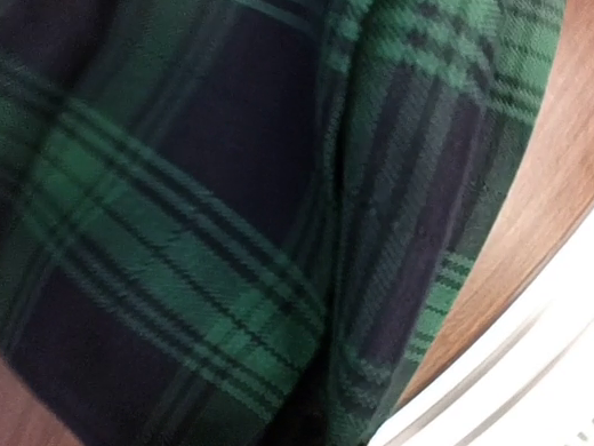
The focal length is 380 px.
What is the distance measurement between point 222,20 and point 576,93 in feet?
0.425

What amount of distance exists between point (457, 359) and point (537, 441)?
0.082 metres

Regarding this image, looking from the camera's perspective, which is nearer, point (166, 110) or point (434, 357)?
point (166, 110)

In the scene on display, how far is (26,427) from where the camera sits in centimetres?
16.5

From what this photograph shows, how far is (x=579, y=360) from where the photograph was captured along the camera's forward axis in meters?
0.137

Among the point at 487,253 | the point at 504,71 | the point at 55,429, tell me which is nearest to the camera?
the point at 504,71

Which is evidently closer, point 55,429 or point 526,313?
point 526,313

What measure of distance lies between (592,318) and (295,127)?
0.152m

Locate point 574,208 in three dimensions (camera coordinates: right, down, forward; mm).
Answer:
(109, -6, 124)

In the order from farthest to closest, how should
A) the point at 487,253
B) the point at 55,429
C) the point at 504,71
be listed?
the point at 55,429 > the point at 487,253 > the point at 504,71

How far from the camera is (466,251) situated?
110mm

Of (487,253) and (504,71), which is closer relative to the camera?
(504,71)

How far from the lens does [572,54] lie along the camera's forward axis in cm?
11.1

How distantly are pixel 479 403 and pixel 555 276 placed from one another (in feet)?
0.214

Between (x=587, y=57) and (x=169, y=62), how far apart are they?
0.498ft

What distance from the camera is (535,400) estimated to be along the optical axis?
143 mm

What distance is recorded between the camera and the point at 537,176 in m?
0.123

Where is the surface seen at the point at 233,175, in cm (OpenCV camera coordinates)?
(-1.7, -1.3, 10.4)

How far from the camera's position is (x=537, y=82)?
9.7 centimetres

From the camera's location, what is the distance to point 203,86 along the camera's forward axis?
0.102 metres

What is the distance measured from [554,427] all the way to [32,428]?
0.285 m

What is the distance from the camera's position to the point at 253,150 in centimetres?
10.3

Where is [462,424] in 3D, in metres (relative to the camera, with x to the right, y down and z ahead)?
(0.074, 0.092, 0.147)
